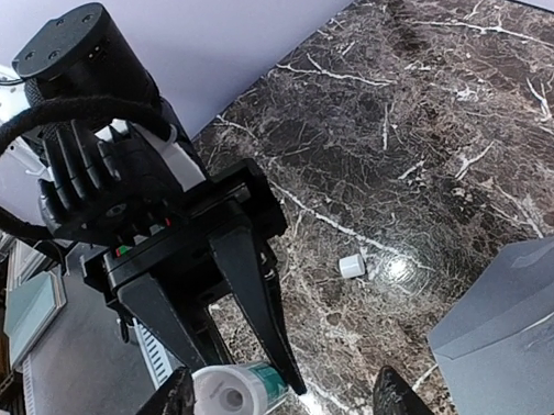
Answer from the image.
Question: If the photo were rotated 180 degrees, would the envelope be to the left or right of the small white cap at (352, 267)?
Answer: left

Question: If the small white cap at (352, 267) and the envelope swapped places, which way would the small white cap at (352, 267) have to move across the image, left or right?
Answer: right

